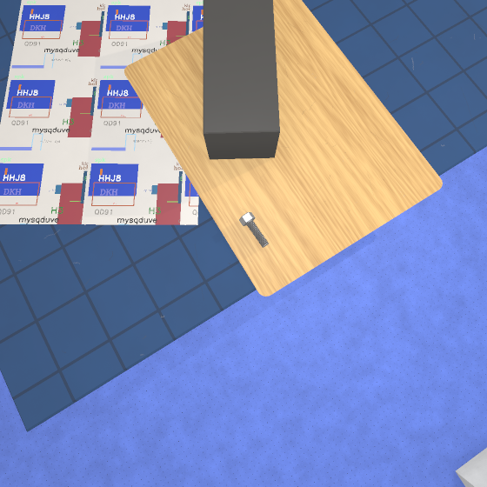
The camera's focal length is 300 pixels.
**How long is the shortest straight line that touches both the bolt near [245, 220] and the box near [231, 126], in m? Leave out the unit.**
0.06

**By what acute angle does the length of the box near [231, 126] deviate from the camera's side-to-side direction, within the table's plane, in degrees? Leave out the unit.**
88

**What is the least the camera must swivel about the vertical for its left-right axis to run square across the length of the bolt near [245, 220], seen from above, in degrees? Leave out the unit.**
34

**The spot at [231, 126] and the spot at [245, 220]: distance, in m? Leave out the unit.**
0.08

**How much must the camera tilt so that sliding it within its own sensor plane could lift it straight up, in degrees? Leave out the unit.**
79

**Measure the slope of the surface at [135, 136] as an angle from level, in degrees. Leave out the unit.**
0

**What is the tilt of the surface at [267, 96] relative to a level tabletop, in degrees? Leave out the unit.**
0

